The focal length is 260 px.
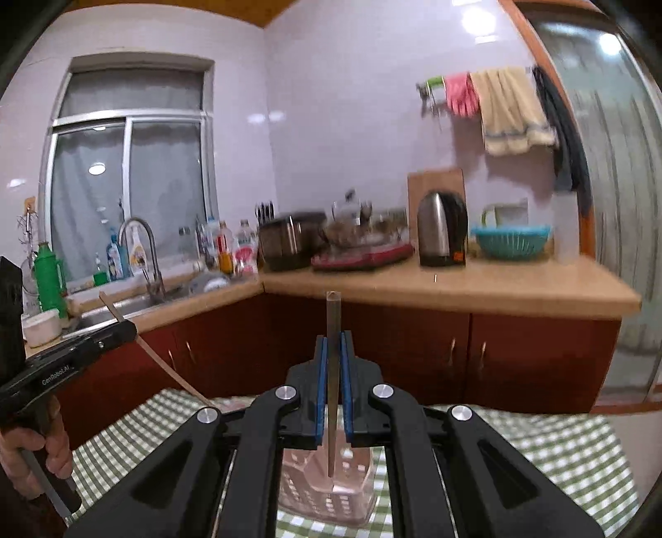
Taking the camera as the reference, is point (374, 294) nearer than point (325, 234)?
Yes

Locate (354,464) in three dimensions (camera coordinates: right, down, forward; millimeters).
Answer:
(24, 204, 225)

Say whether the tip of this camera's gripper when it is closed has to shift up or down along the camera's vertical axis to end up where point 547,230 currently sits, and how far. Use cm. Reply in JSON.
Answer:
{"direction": "up", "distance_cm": 18.2}

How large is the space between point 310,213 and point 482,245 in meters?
0.695

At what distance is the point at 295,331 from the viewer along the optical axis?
34.98 inches

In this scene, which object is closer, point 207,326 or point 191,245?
point 207,326

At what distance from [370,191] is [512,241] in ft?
2.447

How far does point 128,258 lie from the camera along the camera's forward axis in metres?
1.004

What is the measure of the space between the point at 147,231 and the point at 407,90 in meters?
1.373

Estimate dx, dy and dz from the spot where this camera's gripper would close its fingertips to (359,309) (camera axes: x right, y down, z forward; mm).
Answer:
(69, 44, 542)

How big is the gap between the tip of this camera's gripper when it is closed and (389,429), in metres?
0.066

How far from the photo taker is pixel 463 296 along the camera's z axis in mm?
470

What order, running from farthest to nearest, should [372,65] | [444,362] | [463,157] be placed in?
[372,65]
[463,157]
[444,362]

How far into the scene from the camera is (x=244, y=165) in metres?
1.453

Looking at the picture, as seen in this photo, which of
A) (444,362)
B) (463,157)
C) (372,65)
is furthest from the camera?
(372,65)

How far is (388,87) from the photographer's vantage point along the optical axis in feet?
3.139

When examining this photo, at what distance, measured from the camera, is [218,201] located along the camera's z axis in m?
1.340

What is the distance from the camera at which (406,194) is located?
107.5 centimetres

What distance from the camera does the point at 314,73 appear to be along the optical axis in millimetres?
1188

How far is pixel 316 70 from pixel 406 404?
5.690 feet

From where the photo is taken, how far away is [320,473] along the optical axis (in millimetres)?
207

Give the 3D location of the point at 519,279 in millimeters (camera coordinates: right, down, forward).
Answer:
(436, 0, 478)

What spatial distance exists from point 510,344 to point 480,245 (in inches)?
15.59

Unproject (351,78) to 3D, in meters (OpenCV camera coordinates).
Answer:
(0.100, -1.086, 1.058)

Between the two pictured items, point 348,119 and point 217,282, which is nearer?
point 217,282

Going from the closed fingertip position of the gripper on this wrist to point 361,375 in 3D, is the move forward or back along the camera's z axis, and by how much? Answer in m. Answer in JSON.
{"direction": "back", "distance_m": 0.038}

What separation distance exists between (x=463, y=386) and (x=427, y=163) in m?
0.892
